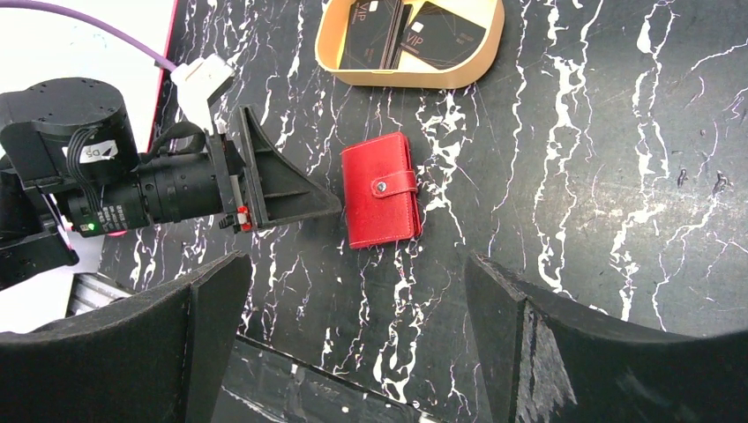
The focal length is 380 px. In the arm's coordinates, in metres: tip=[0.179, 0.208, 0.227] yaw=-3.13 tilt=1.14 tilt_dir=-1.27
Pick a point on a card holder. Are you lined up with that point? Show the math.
Card holder: pixel (380, 192)
Where the gripper would land if lowered straight down: (495, 273)
Gap right in the image ≈ -0.096 m
Gap up in the image ≈ 0.079 m
Image right, in the arm's axes = (cos(yaw), sin(yaw)) = (cos(-3.13), sin(-3.13)) = (-1.000, -0.012)
Image up, in the arm's axes = (-sin(yaw), cos(yaw)) = (0.012, -1.000)
Move = gap right × image right + gap up × image up = -0.096 × (-1.000, -0.012) + 0.079 × (0.012, -1.000) = (0.097, -0.078) m
New position = tip + move = (0.179, 0.208) + (0.097, -0.078) = (0.276, 0.130) m
Distance to move = √(0.097² + (-0.078)²) = 0.124 m
Lined up (within 0.02 m)? 0.124 ≥ 0.02, so no
